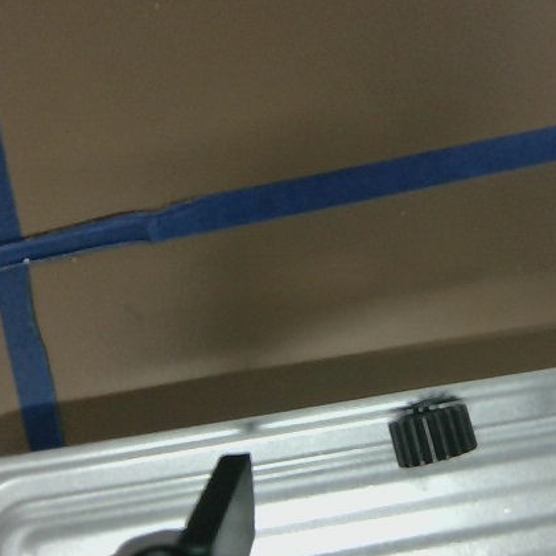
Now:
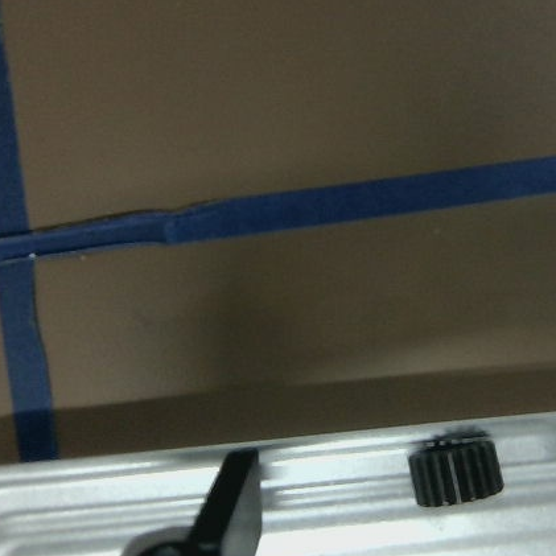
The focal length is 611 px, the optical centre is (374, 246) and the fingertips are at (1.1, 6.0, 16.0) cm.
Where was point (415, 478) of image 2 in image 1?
[395, 442]
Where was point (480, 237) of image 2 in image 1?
[444, 215]
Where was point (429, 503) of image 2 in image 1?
[409, 464]
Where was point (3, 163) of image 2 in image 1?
out of view
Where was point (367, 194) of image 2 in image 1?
[336, 183]
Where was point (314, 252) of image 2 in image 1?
[290, 240]
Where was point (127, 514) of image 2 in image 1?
[133, 494]
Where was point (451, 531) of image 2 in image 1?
[433, 490]
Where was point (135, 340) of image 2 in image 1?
[129, 332]
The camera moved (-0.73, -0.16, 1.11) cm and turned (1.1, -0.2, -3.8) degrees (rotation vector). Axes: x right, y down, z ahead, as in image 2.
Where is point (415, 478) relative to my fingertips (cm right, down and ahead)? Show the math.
Same point in image 1: (395, 442)
Lens distortion: small
Corrected for the turn = (395, 442) rotated by (-1.1, 0.2, 3.8) degrees = (384, 456)
Disparity in x = 384 - 415 = -31 px
Pixels from centre = 384 - 374 = 10 px
Depth = (focal length * move right - pixels from centre * move ahead) / disparity = (611 * (-0.73) - 10 * 1.11) / (-31) = (-446.03 - 11.1) / (-31) = -457.13 / (-31) = 14.7 cm
Right of the camera = (x - centre x) * depth / focal length = (415 - 374) * 14.7 / 611 = 1.0 cm
Down from the camera = (y - centre y) * depth / focal length = (478 - 246) * 14.7 / 611 = 5.6 cm
Offset = (right, down, depth) - fingertips = (1.0, 5.6, 14.7) - (1.1, 6.0, 16.0) = (-0.1, -0.4, -1.3) cm
Between the fingers? yes
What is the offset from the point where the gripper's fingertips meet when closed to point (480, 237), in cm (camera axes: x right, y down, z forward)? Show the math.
Same point in image 1: (444, 215)
Lens distortion: small
Corrected for the turn = (444, 215) rotated by (-1.1, 0.2, 3.8) degrees = (448, 232)
Disparity in x = 448 - 480 = -32 px
Pixels from centre = 448 - 374 = 74 px
Depth = (focal length * move right - pixels from centre * move ahead) / disparity = (611 * (-0.73) - 74 * 1.11) / (-32) = (-446.03 - 82.14) / (-32) = -528.17 / (-32) = 16.5 cm
Right of the camera = (x - centre x) * depth / focal length = (480 - 374) * 16.5 / 611 = 2.9 cm
Down from the camera = (y - centre y) * depth / focal length = (237 - 246) * 16.5 / 611 = -0.2 cm
Offset = (right, down, depth) - fingertips = (2.9, -0.2, 16.5) - (1.1, 6.0, 16.0) = (1.8, -6.2, 0.5) cm
Between the fingers? no
